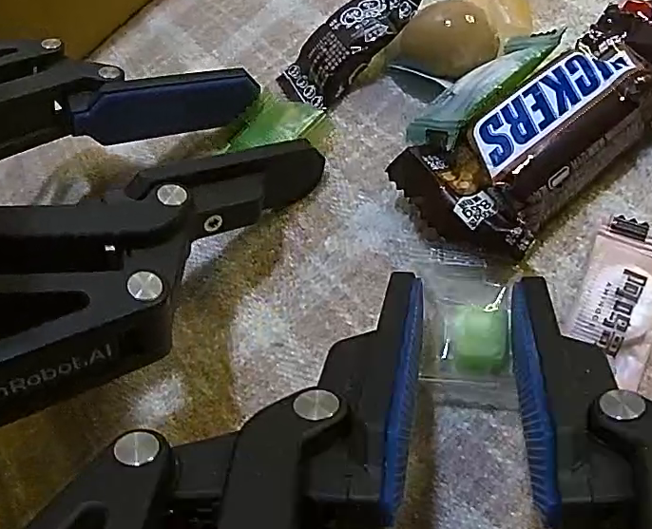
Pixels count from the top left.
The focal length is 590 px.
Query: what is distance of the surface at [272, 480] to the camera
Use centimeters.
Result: 7.2 cm
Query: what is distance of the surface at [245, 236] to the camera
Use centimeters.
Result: 16.6 cm
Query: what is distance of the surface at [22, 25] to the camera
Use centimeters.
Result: 20.5 cm
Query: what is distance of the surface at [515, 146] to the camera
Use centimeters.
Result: 12.4 cm
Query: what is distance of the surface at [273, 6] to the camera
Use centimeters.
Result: 20.8 cm
